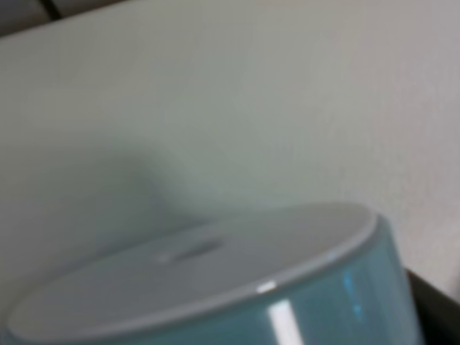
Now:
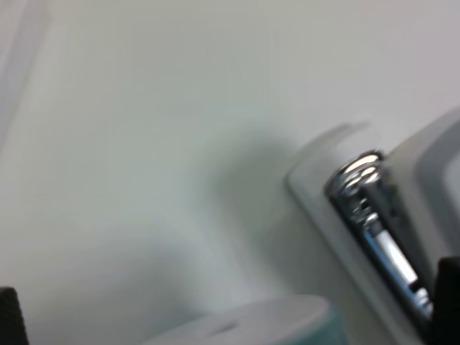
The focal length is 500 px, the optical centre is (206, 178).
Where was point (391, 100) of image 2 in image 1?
out of view
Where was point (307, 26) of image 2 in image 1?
out of view
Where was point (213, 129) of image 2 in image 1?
out of view
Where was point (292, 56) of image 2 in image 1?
out of view
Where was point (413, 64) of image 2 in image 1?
out of view
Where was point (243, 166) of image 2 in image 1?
out of view
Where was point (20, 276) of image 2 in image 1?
out of view
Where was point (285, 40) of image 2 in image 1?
out of view
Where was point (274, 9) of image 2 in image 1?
out of view
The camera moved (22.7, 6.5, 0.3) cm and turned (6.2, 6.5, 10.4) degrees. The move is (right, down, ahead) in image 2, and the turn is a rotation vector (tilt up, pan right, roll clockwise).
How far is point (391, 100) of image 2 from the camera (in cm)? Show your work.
Match in image 1: out of view, so can't triangulate
Estimated depth ≈ 20.1 cm
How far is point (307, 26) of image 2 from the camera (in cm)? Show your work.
Match in image 1: out of view, so can't triangulate
Estimated depth ≈ 19.8 cm
